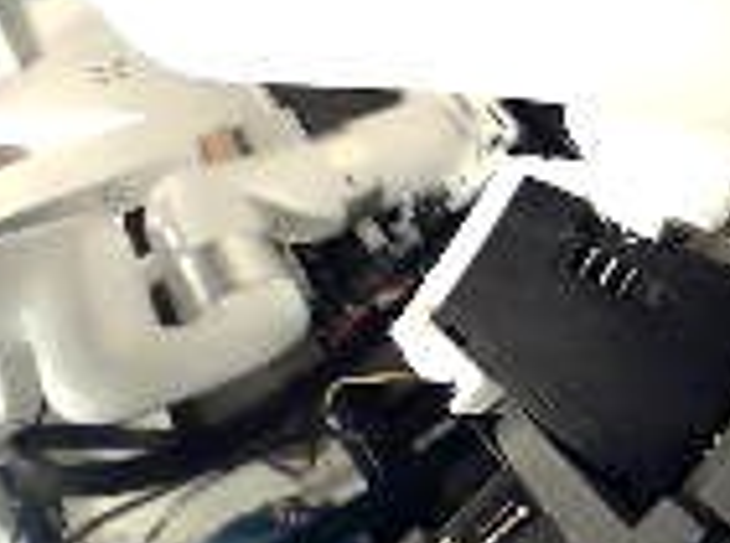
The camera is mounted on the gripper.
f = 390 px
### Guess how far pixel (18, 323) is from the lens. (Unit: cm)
22.2

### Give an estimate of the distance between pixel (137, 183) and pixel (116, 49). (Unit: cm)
126.0

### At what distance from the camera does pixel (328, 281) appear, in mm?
574

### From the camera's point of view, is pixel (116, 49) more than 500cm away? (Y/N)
N

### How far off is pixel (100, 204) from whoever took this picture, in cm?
248.5

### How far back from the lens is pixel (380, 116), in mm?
372

